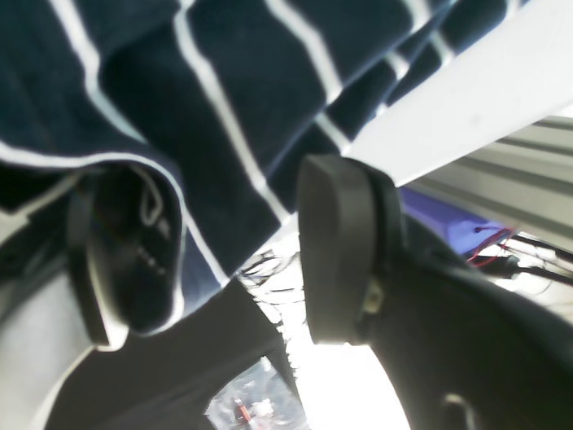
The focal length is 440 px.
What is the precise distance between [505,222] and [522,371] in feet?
0.96

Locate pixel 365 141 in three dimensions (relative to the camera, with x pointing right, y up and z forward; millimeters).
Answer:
(29, 28, 170)

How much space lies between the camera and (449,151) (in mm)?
188

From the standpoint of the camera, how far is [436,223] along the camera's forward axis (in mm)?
377

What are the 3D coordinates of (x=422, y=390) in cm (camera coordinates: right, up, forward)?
(2.4, -3.2, 8.4)

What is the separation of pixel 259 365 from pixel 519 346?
0.53m

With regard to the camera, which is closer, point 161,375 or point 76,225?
point 76,225

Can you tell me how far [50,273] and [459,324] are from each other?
0.234ft

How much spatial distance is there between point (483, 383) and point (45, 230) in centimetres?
8.1

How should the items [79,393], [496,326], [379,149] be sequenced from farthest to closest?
[79,393]
[379,149]
[496,326]

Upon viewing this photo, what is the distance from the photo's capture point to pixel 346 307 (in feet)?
0.31

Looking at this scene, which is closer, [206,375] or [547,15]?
[547,15]

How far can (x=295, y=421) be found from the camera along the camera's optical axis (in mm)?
608

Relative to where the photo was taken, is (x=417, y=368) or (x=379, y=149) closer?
(x=417, y=368)

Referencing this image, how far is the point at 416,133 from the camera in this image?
178 mm

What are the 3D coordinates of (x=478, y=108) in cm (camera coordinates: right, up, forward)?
(7.5, 4.2, 18.6)

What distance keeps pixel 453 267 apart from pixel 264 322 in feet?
1.67

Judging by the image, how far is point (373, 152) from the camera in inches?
6.82

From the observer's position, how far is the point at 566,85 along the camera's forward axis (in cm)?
20.1

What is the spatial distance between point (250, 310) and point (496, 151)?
1.189 ft

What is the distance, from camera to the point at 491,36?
0.18m

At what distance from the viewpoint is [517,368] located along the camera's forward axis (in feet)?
0.21

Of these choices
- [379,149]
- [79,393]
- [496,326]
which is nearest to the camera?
[496,326]
